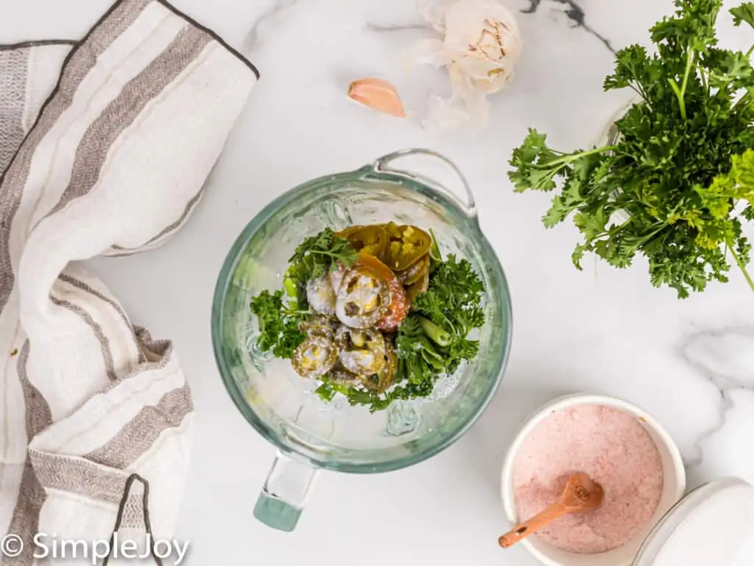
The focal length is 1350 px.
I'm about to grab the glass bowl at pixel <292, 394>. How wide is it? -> 147 millimetres
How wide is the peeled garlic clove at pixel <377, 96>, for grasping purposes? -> 16 millimetres
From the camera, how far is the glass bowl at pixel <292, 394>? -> 680 millimetres
